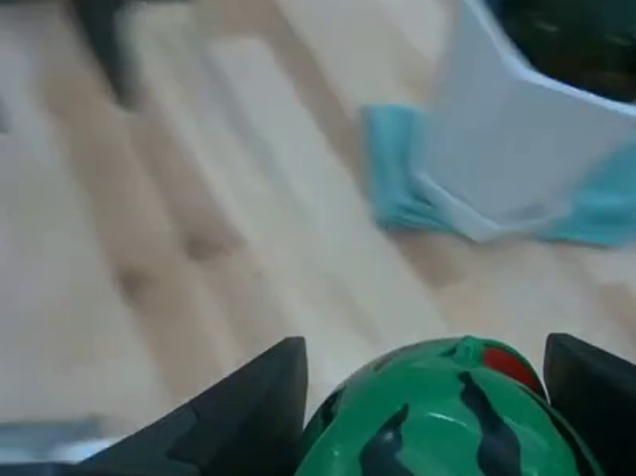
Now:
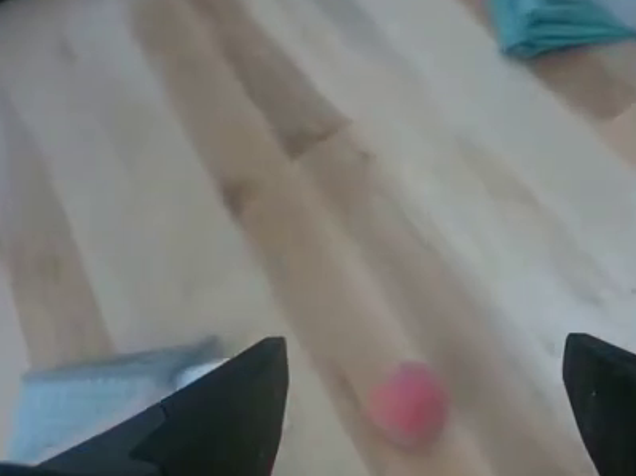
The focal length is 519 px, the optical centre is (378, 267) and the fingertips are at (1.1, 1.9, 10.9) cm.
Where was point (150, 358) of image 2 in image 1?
[25, 431]
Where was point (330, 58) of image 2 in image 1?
[238, 181]
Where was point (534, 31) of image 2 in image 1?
[396, 212]
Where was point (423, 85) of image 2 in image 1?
[310, 228]
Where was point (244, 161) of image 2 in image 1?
[143, 253]
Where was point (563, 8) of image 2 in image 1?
[418, 204]
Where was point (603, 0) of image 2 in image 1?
[444, 208]
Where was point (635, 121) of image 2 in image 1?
[455, 296]
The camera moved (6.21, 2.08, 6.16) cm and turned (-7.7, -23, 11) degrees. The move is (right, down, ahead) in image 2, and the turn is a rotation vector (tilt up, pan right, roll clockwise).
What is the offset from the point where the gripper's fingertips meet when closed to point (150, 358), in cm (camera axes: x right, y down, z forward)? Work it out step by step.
Match in image 1: (25, 431)
Lens distortion: small
Corrected for the turn = (25, 431) rotated by (7.7, 23, -11) degrees = (304, 373)
Shift in x = 304 - 150 = 154 px
Pixels from centre = 304 - 378 = -74 px
Depth = (focal length * move right - pixels from centre * move ahead) / shift = (519 * 6.21 - (-74) * 6.16) / 154 = (3222.99 - (-455.84)) / 154 = 3678.83 / 154 = 23.9 cm
Right of the camera = (x - centre x) * depth / focal length = (150 - 378) * 23.9 / 519 = -10.5 cm
Down from the camera = (y - centre y) * depth / focal length = (358 - 267) * 23.9 / 519 = 4.2 cm
From the fingertips = (right, down, depth) - fingertips = (-10.5, 4.2, 23.9) - (1.1, 1.9, 10.9) = (-11.6, 2.3, 13.0) cm
If I closed now, would that point be between the fingertips? no
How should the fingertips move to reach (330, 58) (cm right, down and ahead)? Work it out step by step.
Match in image 1: (238, 181)
Lens distortion: small
Corrected for the turn = (238, 181) rotated by (7.7, 23, -11) degrees = (428, 119)
Shift in x = 428 - 330 = 98 px
Pixels from centre = 428 - 378 = 50 px
Depth = (focal length * move right - pixels from centre * move ahead) / shift = (519 * 6.21 - 50 * 6.16) / 98 = (3222.99 - 308) / 98 = 2914.99 / 98 = 29.7 cm
Right of the camera = (x - centre x) * depth / focal length = (330 - 378) * 29.7 / 519 = -2.7 cm
Down from the camera = (y - centre y) * depth / focal length = (58 - 267) * 29.7 / 519 = -12.0 cm
From the fingertips = (right, down, depth) - fingertips = (-2.7, -12.0, 29.7) - (1.1, 1.9, 10.9) = (-3.8, -13.9, 18.8) cm
If I closed now, would that point be between the fingertips? no
